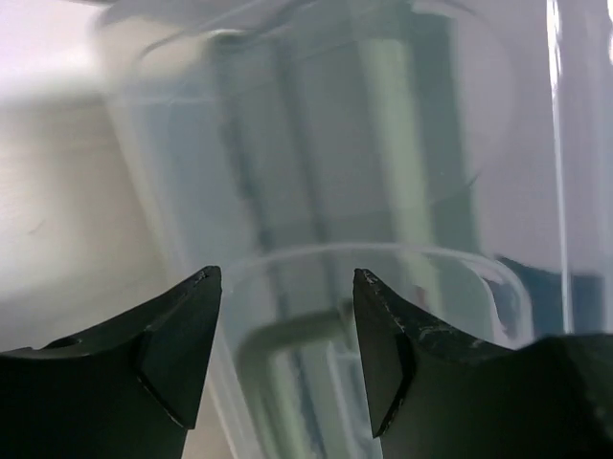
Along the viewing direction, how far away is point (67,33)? 0.289 metres
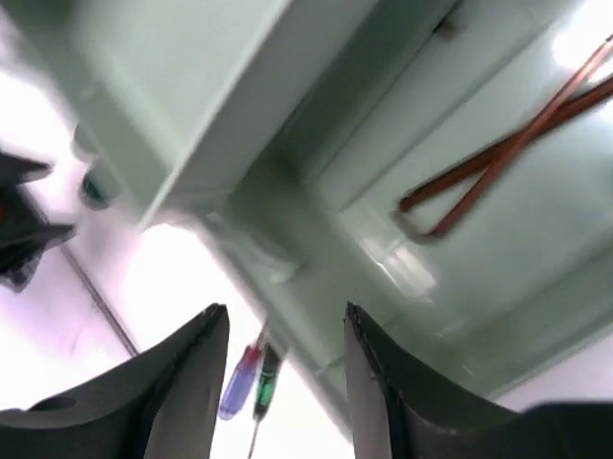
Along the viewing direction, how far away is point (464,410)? 0.070 metres
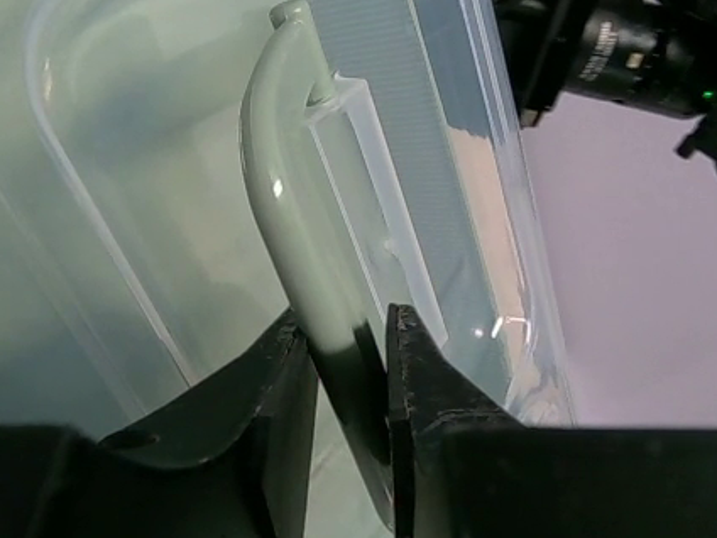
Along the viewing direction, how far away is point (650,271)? 0.709 metres
